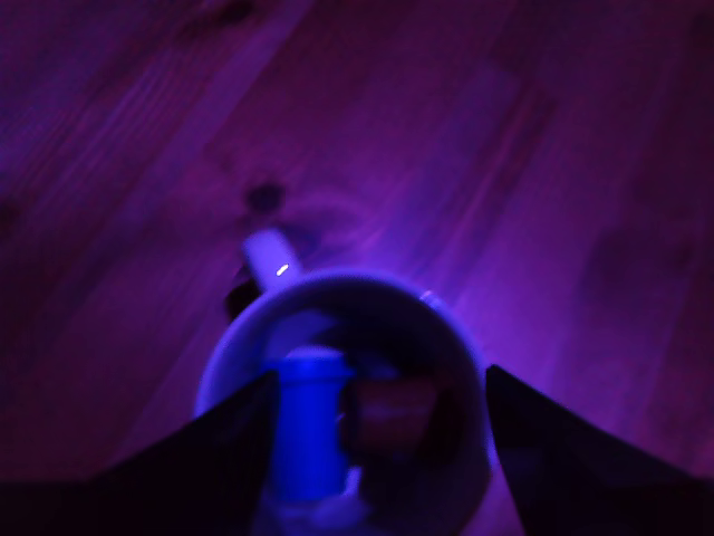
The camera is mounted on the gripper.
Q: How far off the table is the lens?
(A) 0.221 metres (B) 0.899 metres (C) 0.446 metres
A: A
